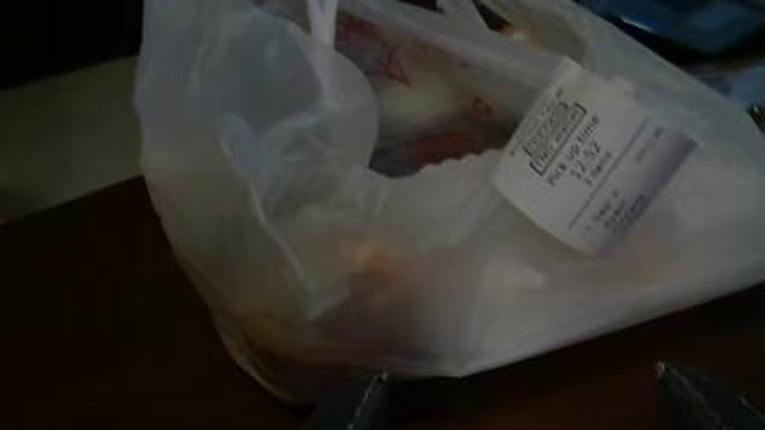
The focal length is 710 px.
Quick one: is the white printed receipt seen at column 590, row 156 under 2.7 cm wide?
[1] No [2] Yes
Answer: [1] No
Where along the depth axis is the white printed receipt seen at column 590, row 156, counting from the camera?
[1] 24.3 cm [2] 13.2 cm
Answer: [1] 24.3 cm
From the white printed receipt seen at column 590, row 156, how far is the bag seen at column 287, row 89?
[1] 4.0 cm [2] 2.3 cm [3] 12.1 cm [4] 6.9 cm
Answer: [3] 12.1 cm
